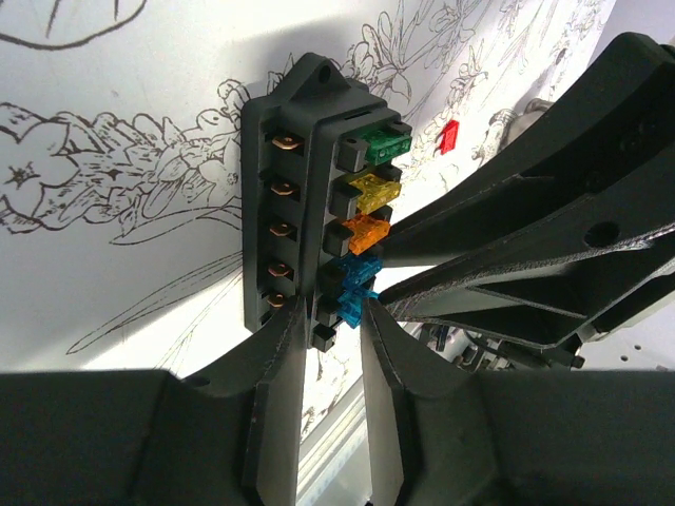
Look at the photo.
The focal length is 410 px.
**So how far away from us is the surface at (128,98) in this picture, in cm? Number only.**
8.9

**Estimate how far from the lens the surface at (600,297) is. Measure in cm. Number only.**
14.9

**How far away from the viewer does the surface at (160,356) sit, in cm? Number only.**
13.7

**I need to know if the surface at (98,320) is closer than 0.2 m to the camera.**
Yep.

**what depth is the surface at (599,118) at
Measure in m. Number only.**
0.136

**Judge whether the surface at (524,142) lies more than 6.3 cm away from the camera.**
Yep.

